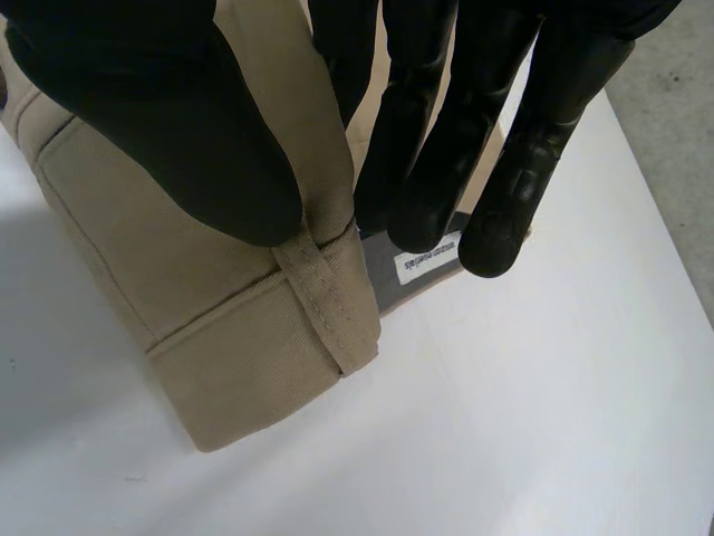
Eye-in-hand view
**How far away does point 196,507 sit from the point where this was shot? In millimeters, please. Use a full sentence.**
The distance between the lens and point 196,507 is 159 millimeters.

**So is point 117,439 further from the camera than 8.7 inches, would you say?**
No

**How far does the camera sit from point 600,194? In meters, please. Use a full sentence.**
Relative to the camera, point 600,194 sits at a depth of 0.493 meters.

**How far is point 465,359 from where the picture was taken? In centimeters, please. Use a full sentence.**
In camera coordinates, point 465,359 has a depth of 26.8 centimeters.

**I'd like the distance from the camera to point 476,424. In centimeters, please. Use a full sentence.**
From where the picture was taken, point 476,424 is about 25.9 centimeters away.

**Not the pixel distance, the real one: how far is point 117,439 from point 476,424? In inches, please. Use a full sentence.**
The distance from point 117,439 to point 476,424 is 7.5 inches.

